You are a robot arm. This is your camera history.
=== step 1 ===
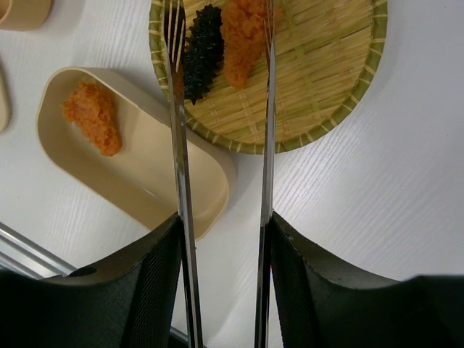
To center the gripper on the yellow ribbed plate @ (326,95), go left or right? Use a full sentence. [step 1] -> The yellow ribbed plate @ (326,95) is positioned to the gripper's right.
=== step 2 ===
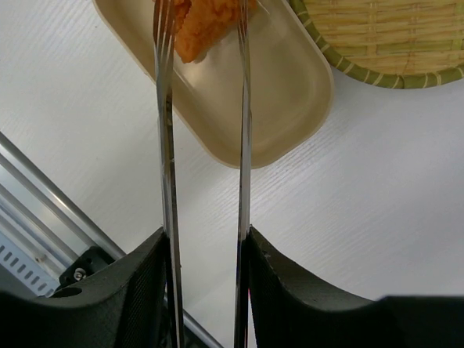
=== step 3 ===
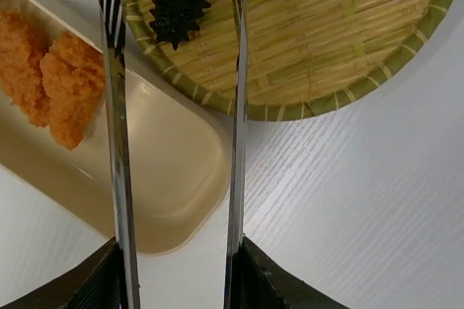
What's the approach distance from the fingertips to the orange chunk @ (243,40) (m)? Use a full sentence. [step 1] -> The remaining forward travel before the fingers are even with the orange chunk @ (243,40) is 0.127 m.
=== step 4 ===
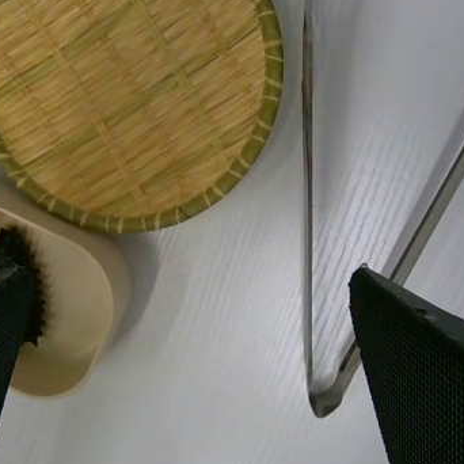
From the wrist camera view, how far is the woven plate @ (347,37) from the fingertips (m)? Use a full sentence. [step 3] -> From the end effector fingertips to the woven plate @ (347,37) it is 0.149 m.
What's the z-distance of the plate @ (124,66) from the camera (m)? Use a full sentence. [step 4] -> The distance from the camera to the plate @ (124,66) is 0.301 m.
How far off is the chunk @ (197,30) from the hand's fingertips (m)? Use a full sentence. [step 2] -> The gap between the jaw tips and the chunk @ (197,30) is about 0.149 m.
